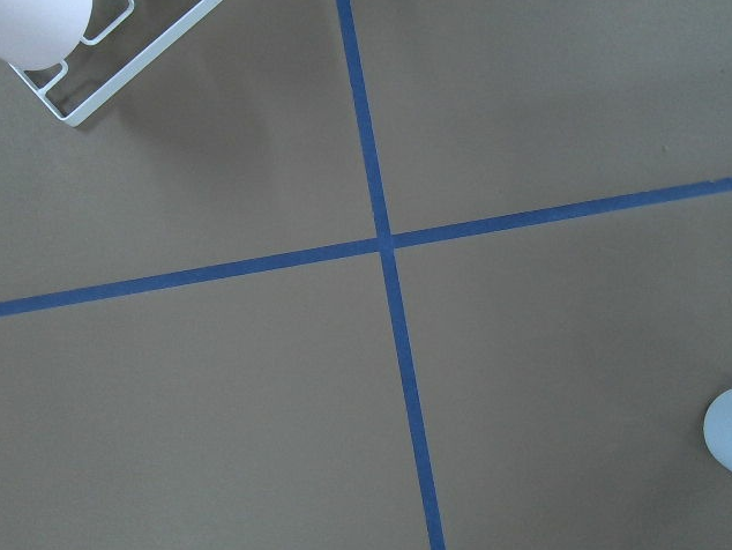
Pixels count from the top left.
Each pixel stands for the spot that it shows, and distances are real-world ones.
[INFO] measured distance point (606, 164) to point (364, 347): 21 centimeters.
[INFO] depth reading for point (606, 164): 38 centimeters.
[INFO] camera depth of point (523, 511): 37 centimeters.
